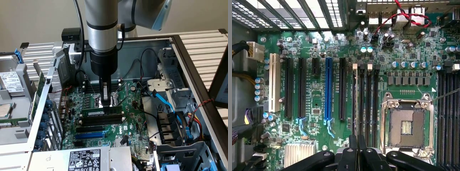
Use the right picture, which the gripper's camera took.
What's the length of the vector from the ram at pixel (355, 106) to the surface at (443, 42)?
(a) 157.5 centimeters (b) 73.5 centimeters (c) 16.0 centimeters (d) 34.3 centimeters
c
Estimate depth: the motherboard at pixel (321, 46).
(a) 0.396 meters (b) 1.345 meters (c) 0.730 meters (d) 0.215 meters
d
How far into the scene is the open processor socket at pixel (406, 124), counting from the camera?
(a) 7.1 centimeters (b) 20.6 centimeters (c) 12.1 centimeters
b
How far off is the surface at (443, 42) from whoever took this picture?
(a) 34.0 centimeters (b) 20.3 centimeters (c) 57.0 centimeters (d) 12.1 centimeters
b
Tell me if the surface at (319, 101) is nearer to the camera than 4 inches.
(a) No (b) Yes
a
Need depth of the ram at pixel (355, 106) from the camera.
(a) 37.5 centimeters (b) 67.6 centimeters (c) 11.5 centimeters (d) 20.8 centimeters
d
